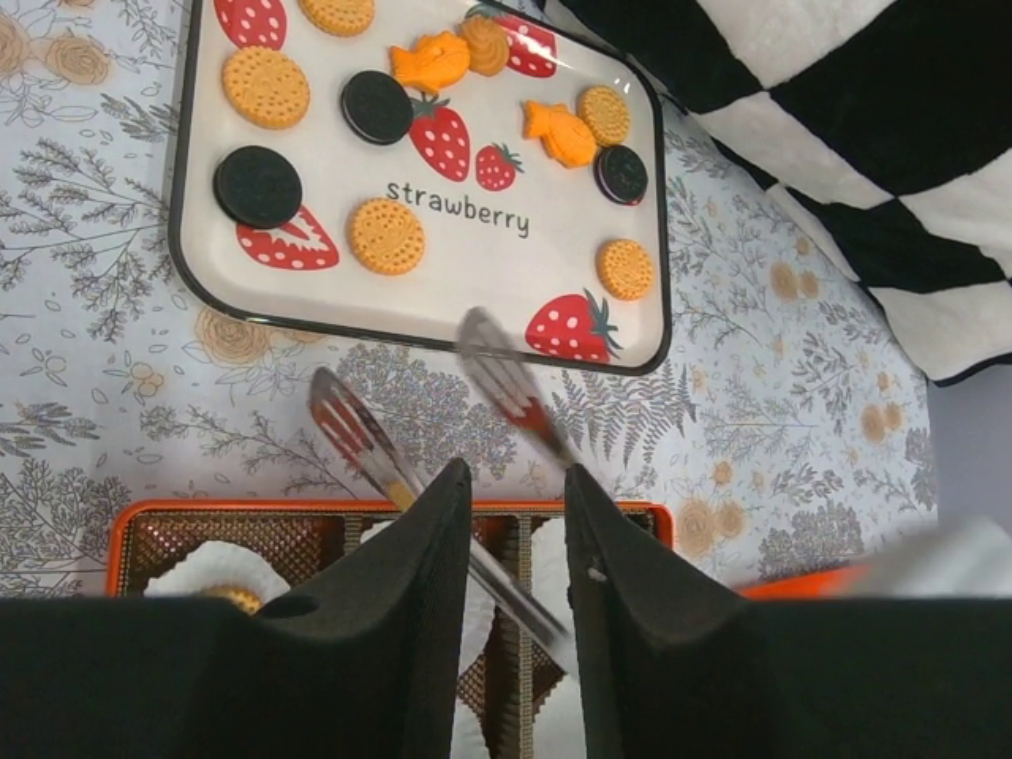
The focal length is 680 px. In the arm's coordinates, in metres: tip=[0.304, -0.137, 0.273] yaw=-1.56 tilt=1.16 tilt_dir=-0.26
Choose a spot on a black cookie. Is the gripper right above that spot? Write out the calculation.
Black cookie: at (258, 185)
Spot straight below the gripper: (279, 505)
Offset right in the picture ≈ -0.022 m
Offset up in the picture ≈ 0.177 m
Picture right, in the arm's axes = (cos(yaw), sin(yaw)) = (cos(-1.56), sin(-1.56)) = (0.011, -1.000)
Picture up, in the arm's axes = (-sin(yaw), cos(yaw)) = (1.000, 0.011)
Move = offset right * picture right + offset up * picture up = -0.022 * (0.011, -1.000) + 0.177 * (1.000, 0.011) = (0.177, 0.024) m
New position = tip + move = (0.304, -0.137) + (0.177, 0.024) = (0.481, -0.113) m
Distance to move = sqrt(0.177^2 + 0.024^2) = 0.179 m
Lined up (within 0.02 m)? 0.179 >= 0.02, so no
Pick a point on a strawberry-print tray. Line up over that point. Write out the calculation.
Strawberry-print tray: at (519, 220)
Spot straight below the gripper: (279, 505)
Offset right in the picture ≈ 0.156 m
Offset up in the picture ≈ 0.207 m
Picture right, in the arm's axes = (cos(yaw), sin(yaw)) = (cos(-1.56), sin(-1.56)) = (0.011, -1.000)
Picture up, in the arm's axes = (-sin(yaw), cos(yaw)) = (1.000, 0.011)
Move = offset right * picture right + offset up * picture up = 0.156 * (0.011, -1.000) + 0.207 * (1.000, 0.011) = (0.209, -0.154) m
New position = tip + move = (0.304, -0.137) + (0.209, -0.154) = (0.513, -0.291) m
Distance to move = sqrt(0.209^2 + (-0.154)^2) = 0.260 m
Lined up before moving (within 0.02 m)? 0.260 >= 0.02, so no
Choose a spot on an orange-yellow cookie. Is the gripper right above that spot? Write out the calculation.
Orange-yellow cookie: at (268, 94)
Spot straight below the gripper: (279, 505)
Offset right in the picture ≈ -0.022 m
Offset up in the picture ≈ 0.237 m
Picture right, in the arm's axes = (cos(yaw), sin(yaw)) = (cos(-1.56), sin(-1.56)) = (0.011, -1.000)
Picture up, in the arm's axes = (-sin(yaw), cos(yaw)) = (1.000, 0.011)
Move = offset right * picture right + offset up * picture up = -0.022 * (0.011, -1.000) + 0.237 * (1.000, 0.011) = (0.237, 0.025) m
New position = tip + move = (0.304, -0.137) + (0.237, 0.025) = (0.541, -0.112) m
Distance to move = sqrt(0.237^2 + 0.025^2) = 0.238 m
Lined up (within 0.02 m)? 0.238 >= 0.02, so no
